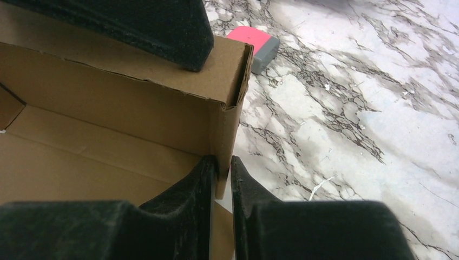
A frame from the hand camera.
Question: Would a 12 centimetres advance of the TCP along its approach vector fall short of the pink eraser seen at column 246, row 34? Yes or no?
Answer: Yes.

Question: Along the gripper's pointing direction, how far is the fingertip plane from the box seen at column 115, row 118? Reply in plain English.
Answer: The approach-axis offset between the TCP and the box seen at column 115, row 118 is 4 centimetres.

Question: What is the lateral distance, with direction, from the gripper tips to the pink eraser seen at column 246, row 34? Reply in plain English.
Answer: The off-center distance of the pink eraser seen at column 246, row 34 from the gripper centerline is 2 centimetres right.

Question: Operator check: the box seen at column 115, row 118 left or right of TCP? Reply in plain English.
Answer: Measured against the claw, the box seen at column 115, row 118 lies left.

